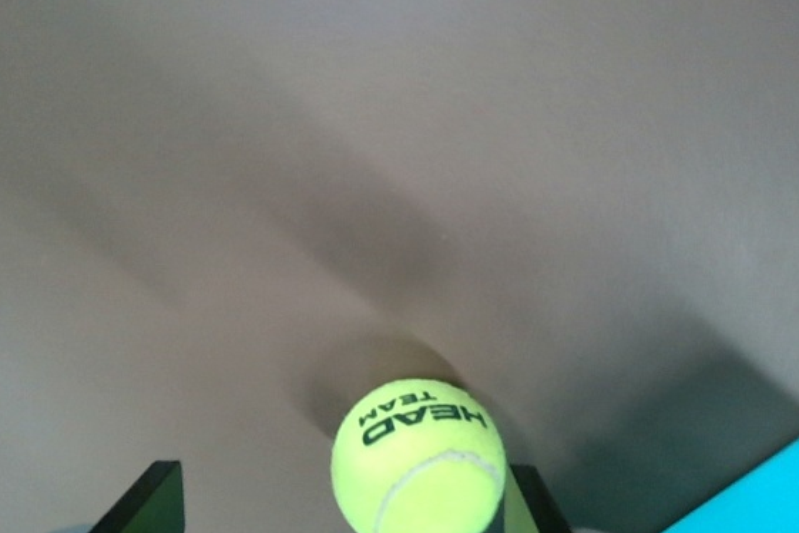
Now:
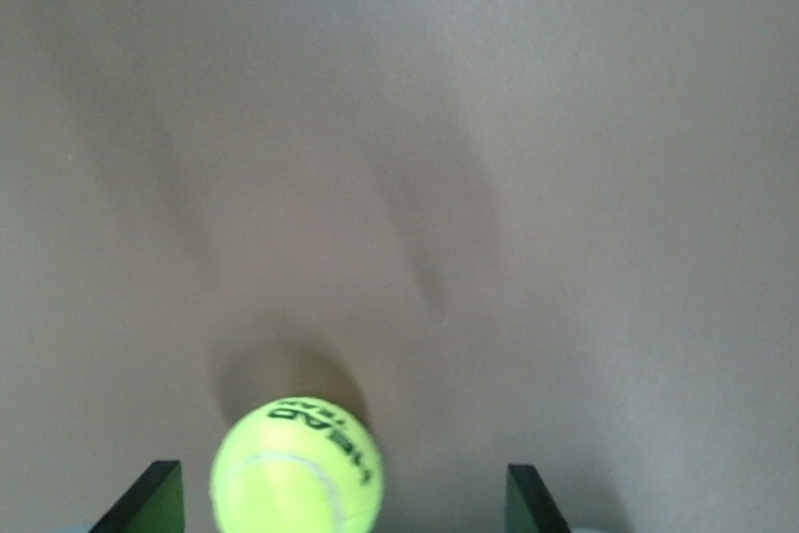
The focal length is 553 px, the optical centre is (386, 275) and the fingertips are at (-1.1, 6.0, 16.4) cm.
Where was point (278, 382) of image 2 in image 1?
[357, 379]
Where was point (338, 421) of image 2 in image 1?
[424, 398]
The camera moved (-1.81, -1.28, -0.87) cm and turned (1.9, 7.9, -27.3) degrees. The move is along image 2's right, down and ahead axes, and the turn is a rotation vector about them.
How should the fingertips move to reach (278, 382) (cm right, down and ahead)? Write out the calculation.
In image 1: (357, 379)
Lens distortion: small
Corrected for the turn = (357, 379) rotated by (-1.9, -7.9, 27.3) degrees = (231, 356)
Disparity in x = 231 - 278 = -47 px
Pixels from centre = 231 - 386 = -155 px
Depth = (focal length * move right - pixels from centre * move ahead) / disparity = (553 * (-1.81) - (-155) * (-0.87)) / (-47) = (-1000.93 - 134.85) / (-47) = -1135.78 / (-47) = 24.2 cm
Right of the camera = (x - centre x) * depth / focal length = (278 - 386) * 24.2 / 553 = -4.7 cm
Down from the camera = (y - centre y) * depth / focal length = (382 - 275) * 24.2 / 553 = 4.7 cm
From the fingertips = (right, down, depth) - fingertips = (-4.7, 4.7, 24.2) - (-1.1, 6.0, 16.4) = (-3.6, -1.3, 7.8) cm
Between the fingers? no
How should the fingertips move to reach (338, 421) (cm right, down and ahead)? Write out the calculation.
In image 1: (424, 398)
Lens distortion: small
Corrected for the turn = (424, 398) rotated by (-1.9, -7.9, 27.3) degrees = (284, 404)
Disparity in x = 284 - 338 = -54 px
Pixels from centre = 284 - 386 = -102 px
Depth = (focal length * move right - pixels from centre * move ahead) / disparity = (553 * (-1.81) - (-102) * (-0.87)) / (-54) = (-1000.93 - 88.74) / (-54) = -1089.67 / (-54) = 20.2 cm
Right of the camera = (x - centre x) * depth / focal length = (338 - 386) * 20.2 / 553 = -1.8 cm
Down from the camera = (y - centre y) * depth / focal length = (421 - 275) * 20.2 / 553 = 5.3 cm
From the fingertips = (right, down, depth) - fingertips = (-1.8, 5.3, 20.2) - (-1.1, 6.0, 16.4) = (-0.7, -0.7, 3.8) cm
Between the fingers? no
